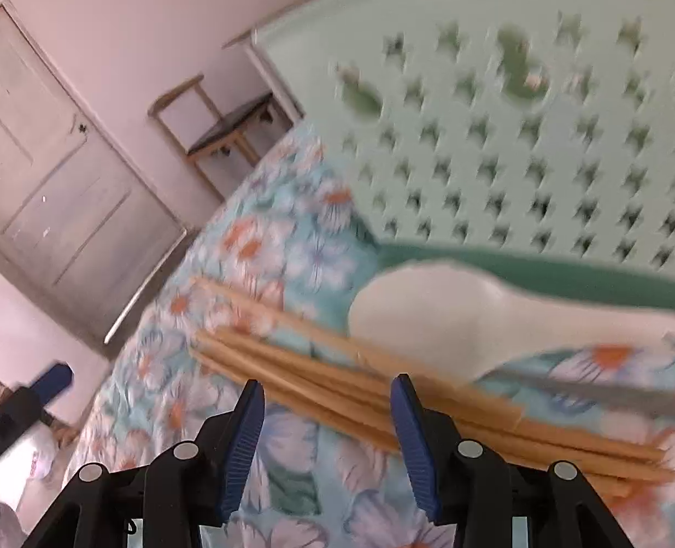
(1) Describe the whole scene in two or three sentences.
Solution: A bundle of thin wooden sticks and a white spoon lie on a blue cloth with a floral print, next to a pale green container with star-shaped holes. The dark fingers of a gripper reach in from the bottom of the view. The room looks tilted, with a wooden chair and a pale door in the background.
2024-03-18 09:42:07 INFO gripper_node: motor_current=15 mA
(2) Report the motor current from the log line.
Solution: The motor current is 15 mA.
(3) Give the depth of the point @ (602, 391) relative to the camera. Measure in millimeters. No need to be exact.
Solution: About 92 millimetres
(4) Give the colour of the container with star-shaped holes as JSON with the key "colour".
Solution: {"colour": "pale green"}
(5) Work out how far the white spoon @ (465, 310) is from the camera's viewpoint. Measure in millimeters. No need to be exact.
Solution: About 146 millimetres
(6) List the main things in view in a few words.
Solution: Chopsticks, white spoon, pale green basket, floral cloth, chair, door, gripper fingers
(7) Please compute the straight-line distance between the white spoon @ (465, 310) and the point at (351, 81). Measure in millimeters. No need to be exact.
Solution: About 109 millimetres
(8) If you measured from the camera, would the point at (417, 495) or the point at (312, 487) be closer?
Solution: The point at (417, 495)
